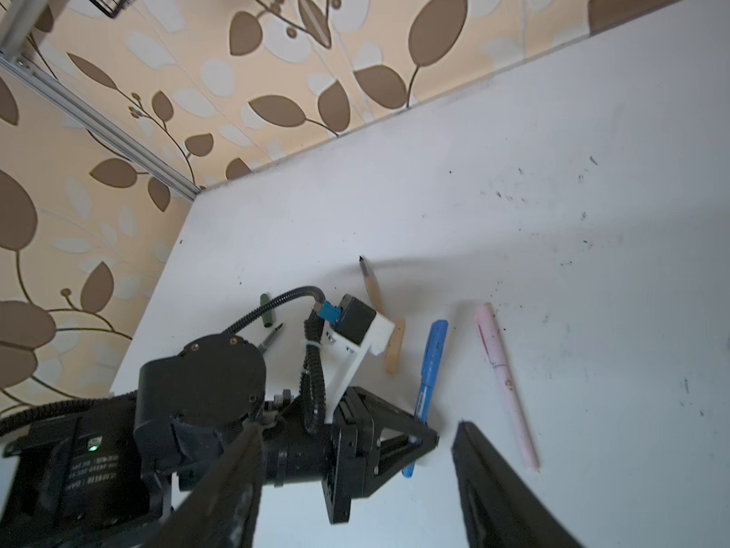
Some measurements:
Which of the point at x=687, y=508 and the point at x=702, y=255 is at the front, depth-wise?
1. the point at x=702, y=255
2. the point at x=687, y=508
2. the point at x=687, y=508
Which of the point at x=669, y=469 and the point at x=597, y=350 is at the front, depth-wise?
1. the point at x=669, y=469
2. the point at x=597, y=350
1. the point at x=669, y=469
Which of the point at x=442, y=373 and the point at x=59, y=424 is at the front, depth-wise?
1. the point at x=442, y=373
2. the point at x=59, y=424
2. the point at x=59, y=424
